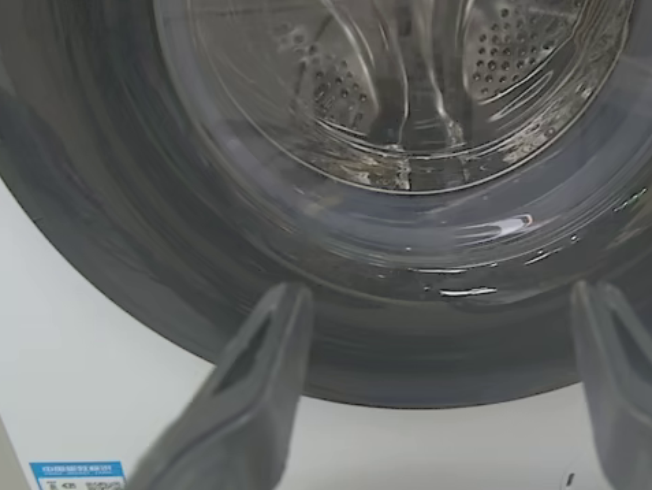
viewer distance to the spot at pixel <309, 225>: 448 millimetres
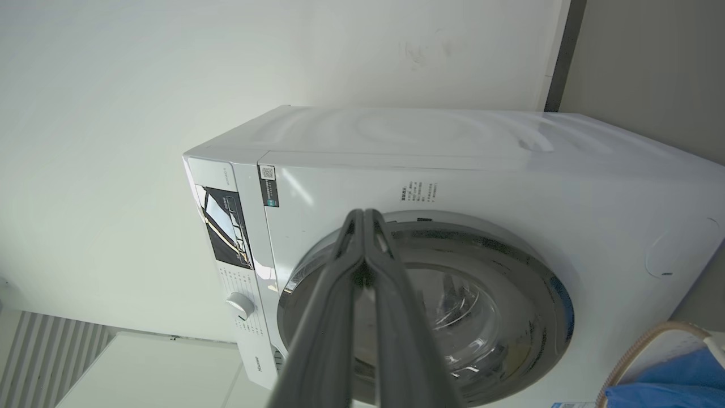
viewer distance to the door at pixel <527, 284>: 390 millimetres
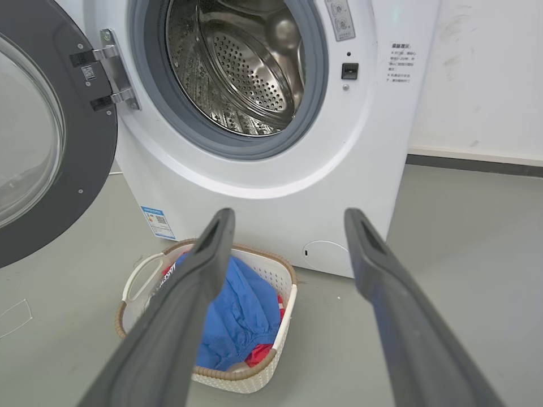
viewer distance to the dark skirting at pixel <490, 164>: 946 millimetres
